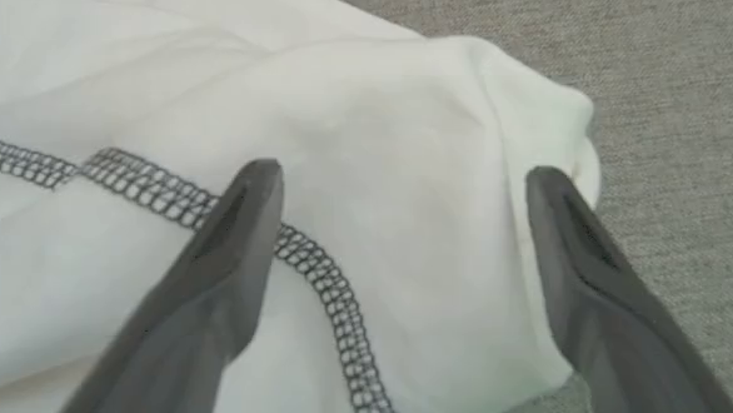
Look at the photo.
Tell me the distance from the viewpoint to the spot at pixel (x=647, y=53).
approx. 5.8 in
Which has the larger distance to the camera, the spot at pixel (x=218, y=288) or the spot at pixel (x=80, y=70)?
the spot at pixel (x=80, y=70)
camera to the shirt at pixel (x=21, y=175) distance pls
approx. 5.4 in
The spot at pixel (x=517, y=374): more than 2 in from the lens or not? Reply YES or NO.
YES
